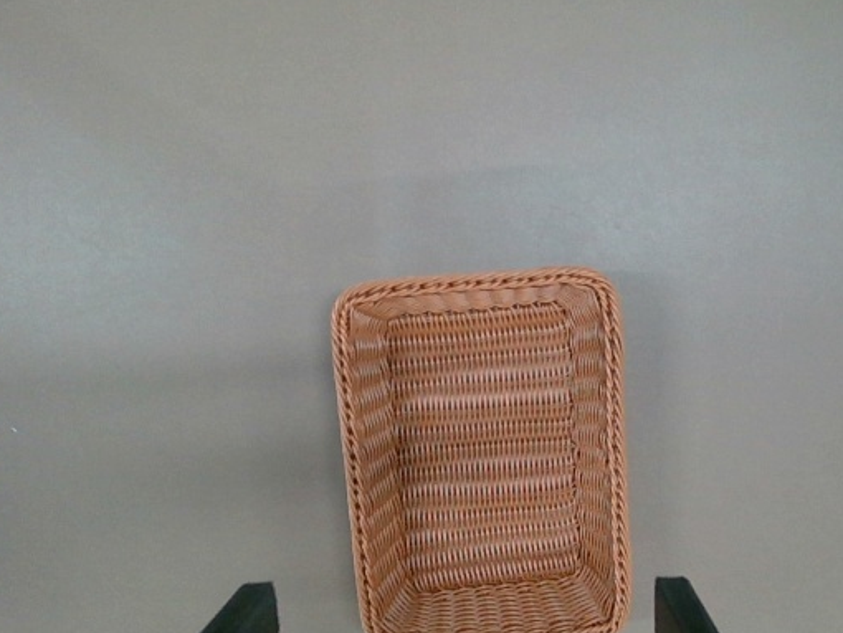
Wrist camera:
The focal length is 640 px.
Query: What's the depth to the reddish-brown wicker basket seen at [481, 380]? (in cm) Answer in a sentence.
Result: From the viewpoint of this photo, the reddish-brown wicker basket seen at [481, 380] is 60.5 centimeters away.
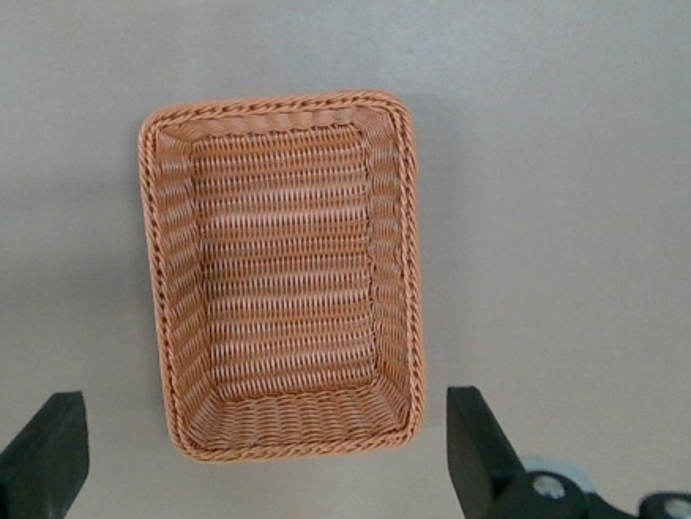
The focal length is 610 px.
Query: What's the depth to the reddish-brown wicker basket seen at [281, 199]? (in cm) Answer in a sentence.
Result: From the viewpoint of this photo, the reddish-brown wicker basket seen at [281, 199] is 60.5 centimeters away.
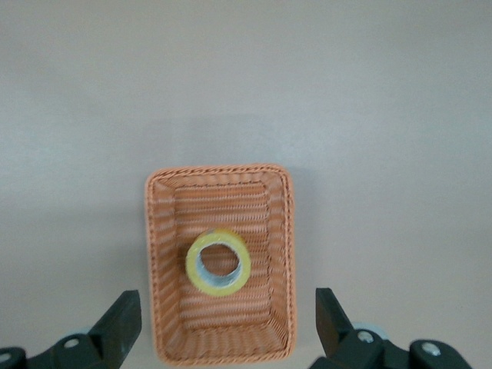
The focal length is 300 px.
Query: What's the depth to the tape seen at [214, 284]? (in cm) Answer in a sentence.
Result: From the viewpoint of this photo, the tape seen at [214, 284] is 52.2 centimeters away.
